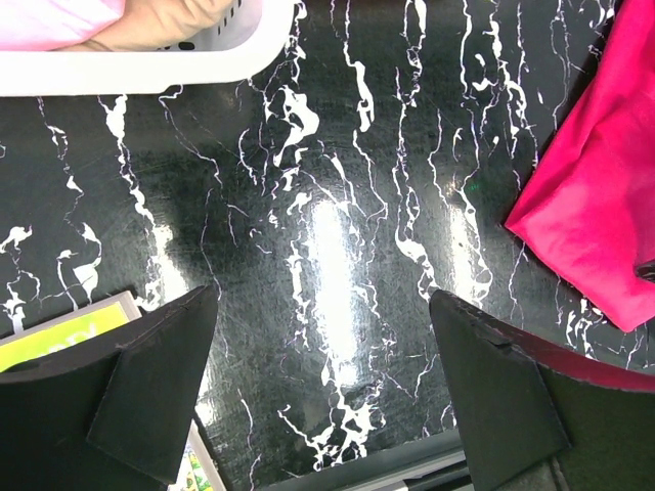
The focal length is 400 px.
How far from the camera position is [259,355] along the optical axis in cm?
31.1

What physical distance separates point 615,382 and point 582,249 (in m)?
0.346

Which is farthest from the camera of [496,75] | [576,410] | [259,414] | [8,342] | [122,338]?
[496,75]

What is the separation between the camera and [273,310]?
0.310 meters

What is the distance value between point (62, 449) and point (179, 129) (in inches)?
9.82

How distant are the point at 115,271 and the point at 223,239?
77 millimetres

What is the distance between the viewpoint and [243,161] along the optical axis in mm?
291

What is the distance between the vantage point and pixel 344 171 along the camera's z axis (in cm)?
31.2

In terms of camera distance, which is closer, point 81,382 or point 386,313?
point 81,382

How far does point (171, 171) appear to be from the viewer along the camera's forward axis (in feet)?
0.913

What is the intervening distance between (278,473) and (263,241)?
193 millimetres

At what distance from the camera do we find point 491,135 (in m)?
0.344

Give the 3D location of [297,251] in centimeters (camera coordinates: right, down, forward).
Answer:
(-2.5, 0.1, 31.0)

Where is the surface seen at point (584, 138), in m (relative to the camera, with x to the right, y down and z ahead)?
(0.227, -0.098, 0.350)

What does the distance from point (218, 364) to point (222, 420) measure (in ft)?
0.152

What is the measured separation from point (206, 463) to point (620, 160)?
433 mm

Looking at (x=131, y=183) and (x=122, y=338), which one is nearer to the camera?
(x=122, y=338)

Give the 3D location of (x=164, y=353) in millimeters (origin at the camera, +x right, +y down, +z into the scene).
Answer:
(-42, 27, 102)

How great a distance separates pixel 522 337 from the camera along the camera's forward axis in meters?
0.098

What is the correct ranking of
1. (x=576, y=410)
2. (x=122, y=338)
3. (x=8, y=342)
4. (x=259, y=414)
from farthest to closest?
(x=259, y=414) → (x=8, y=342) → (x=122, y=338) → (x=576, y=410)

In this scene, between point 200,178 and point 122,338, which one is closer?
point 122,338

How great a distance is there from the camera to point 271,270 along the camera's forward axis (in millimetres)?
306

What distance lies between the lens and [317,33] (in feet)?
0.967
